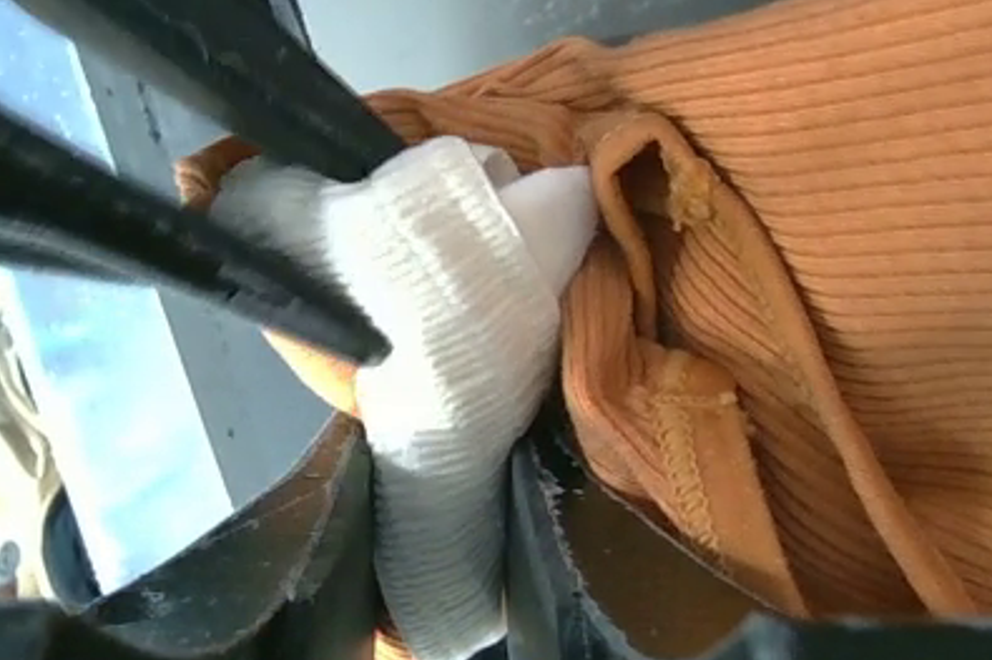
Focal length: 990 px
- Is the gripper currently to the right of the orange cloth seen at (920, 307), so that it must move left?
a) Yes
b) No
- b
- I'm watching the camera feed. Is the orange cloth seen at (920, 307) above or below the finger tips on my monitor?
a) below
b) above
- b
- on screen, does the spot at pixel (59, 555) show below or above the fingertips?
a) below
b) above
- a
